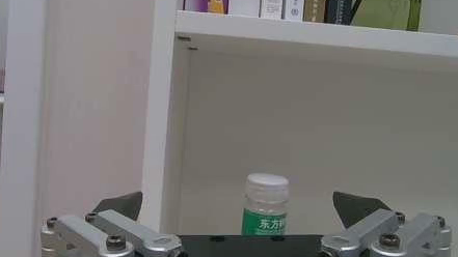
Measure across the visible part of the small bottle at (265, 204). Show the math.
Real size: about 3.7 cm
Edges: (245, 203), (286, 207)
Size in the image = sqrt((286 - 245)^2 + (207 - 203)^2) = 41 px
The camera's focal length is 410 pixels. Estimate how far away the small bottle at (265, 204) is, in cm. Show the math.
Distance from the camera = focal length * real size / size in the image = 410 * 3.7 / 41 = 37.0 cm
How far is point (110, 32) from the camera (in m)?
0.58
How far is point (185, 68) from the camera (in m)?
0.49
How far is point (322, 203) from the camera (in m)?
0.59
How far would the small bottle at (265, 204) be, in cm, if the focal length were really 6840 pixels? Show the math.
Distance from the camera = focal length * real size / size in the image = 6840 * 3.7 / 41 = 617.3 cm
